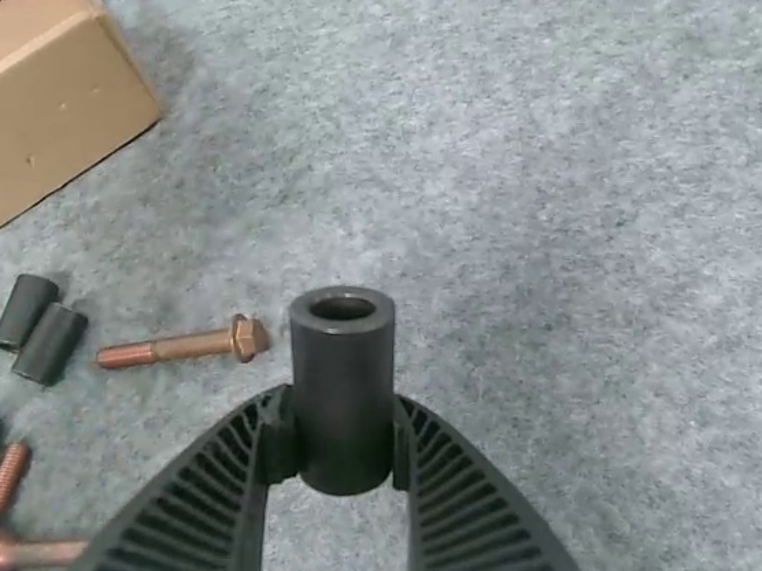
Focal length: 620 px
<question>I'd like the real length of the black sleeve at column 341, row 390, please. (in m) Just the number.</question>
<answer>0.042</answer>
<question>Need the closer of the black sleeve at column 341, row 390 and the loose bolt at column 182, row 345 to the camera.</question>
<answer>black sleeve</answer>
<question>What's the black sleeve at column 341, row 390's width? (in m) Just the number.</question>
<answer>0.019</answer>
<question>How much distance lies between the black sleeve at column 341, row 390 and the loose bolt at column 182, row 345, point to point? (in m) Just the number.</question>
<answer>0.166</answer>
